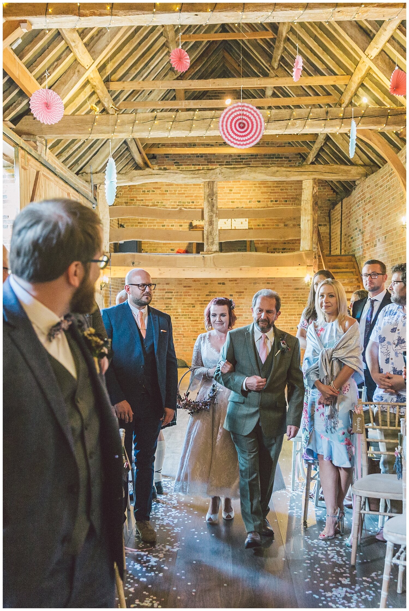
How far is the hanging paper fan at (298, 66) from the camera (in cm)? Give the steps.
Endpoints: (300, 55), (294, 82)
Physical size ≈ 27.3 cm
Size in the image = sqrt((300 - 294)^2 + (82 - 55)^2) = 28 px
Focal length ≈ 480 px
Distance from the camera = focal length * physical size / size in the image = 480 * 27.3 / 28 = 468.0 cm
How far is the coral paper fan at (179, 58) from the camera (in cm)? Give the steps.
Endpoints: (180, 48), (180, 72)
Physical size ≈ 23.4 cm
Size in the image = 72 - 48 = 24 px
Distance from the camera = focal length * physical size / size in the image = 480 * 23.4 / 24 = 468.0 cm
